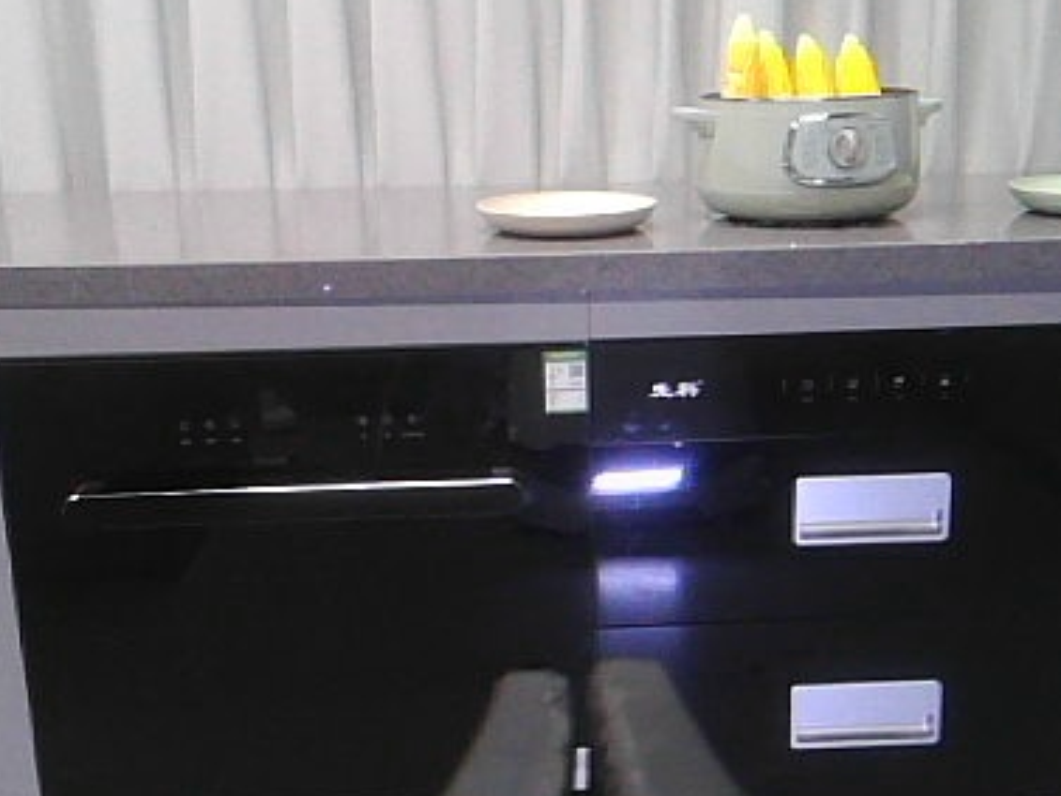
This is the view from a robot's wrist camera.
How broad is the pot in meters? Answer in JSON. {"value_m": 0.12}
Roughly how long would you say the pot is in meters? Answer in JSON. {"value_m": 0.23}
